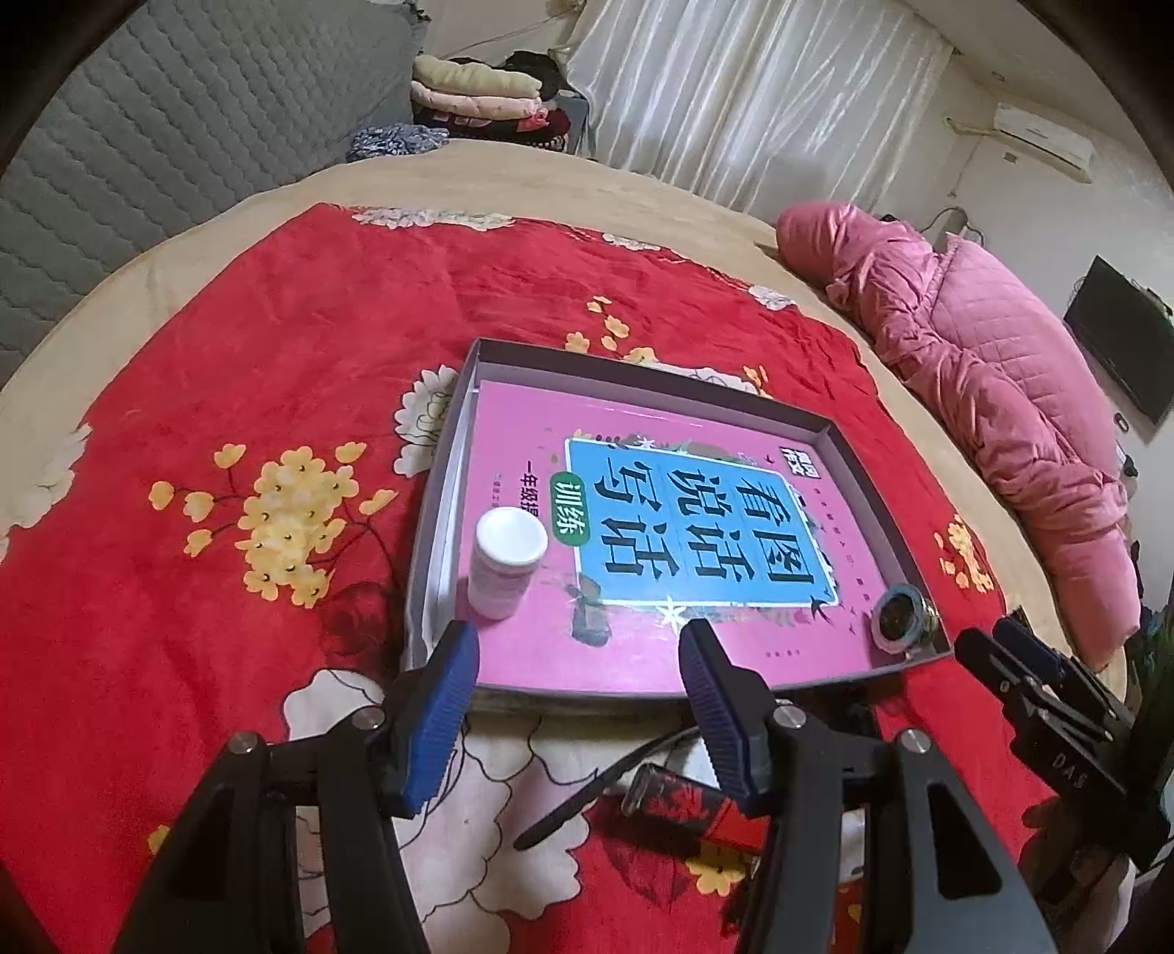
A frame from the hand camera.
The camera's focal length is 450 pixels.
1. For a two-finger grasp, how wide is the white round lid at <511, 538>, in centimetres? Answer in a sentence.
Edge to edge, the white round lid at <511, 538> spans 2.7 cm.
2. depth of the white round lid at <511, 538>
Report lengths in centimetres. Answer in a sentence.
From the viewpoint of this photo, the white round lid at <511, 538> is 16.3 cm away.
